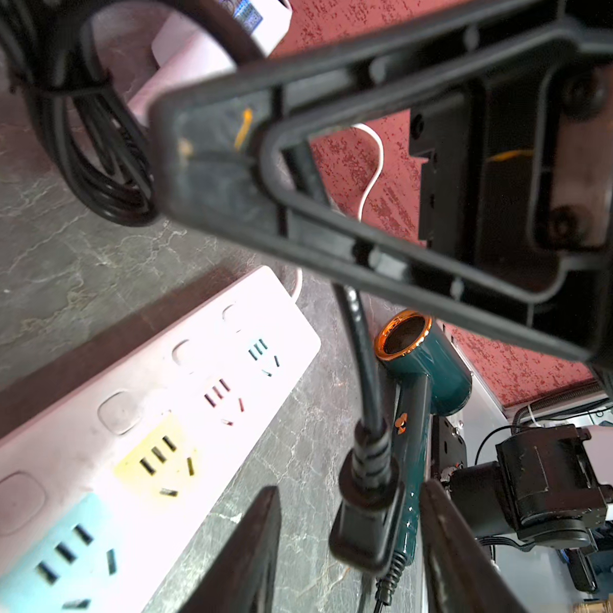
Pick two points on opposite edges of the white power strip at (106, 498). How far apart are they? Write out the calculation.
True size ≈ 7.8 cm
Edges: (46, 408), (162, 581)
Size in pixels = √((162 - 46)² + (581 - 408)²) = 208 px
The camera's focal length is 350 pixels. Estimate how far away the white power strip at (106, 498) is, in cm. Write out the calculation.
Depth = focal length × true size / size in pixels = 350 × 7.8 / 208 = 13.1 cm
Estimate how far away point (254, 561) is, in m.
0.069
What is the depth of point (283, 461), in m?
0.243
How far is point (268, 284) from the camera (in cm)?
25.9
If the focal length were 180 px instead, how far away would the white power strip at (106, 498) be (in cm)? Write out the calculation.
Depth = focal length × true size / size in pixels = 180 × 7.8 / 208 = 6.8 cm
